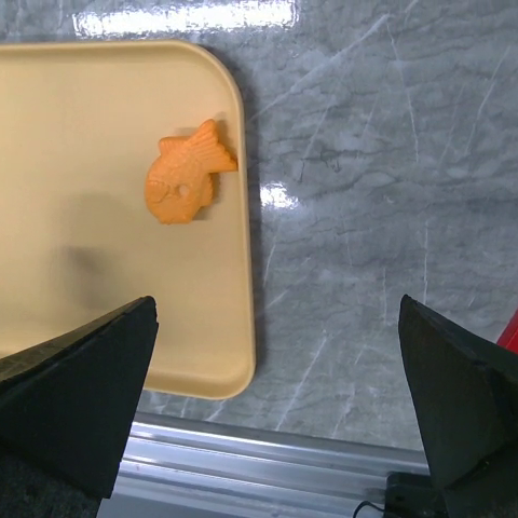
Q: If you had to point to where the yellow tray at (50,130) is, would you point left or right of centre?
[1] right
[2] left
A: 2
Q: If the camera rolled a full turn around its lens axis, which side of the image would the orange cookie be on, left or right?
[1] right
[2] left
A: 2
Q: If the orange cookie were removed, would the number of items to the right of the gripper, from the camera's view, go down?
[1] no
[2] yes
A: 1
